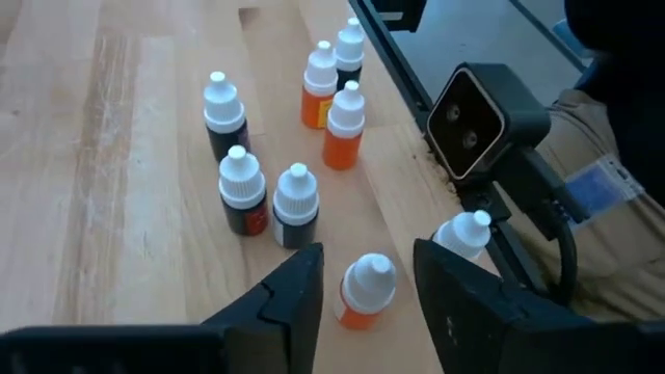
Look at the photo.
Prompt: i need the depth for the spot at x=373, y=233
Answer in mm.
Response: 164 mm

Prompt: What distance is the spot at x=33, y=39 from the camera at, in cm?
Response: 21.3 cm

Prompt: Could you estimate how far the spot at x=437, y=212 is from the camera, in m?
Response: 0.175 m

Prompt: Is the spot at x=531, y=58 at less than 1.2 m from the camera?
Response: No

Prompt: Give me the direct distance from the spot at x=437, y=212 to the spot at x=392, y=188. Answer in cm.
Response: 2.7 cm

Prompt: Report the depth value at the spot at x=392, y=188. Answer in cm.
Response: 18.0 cm

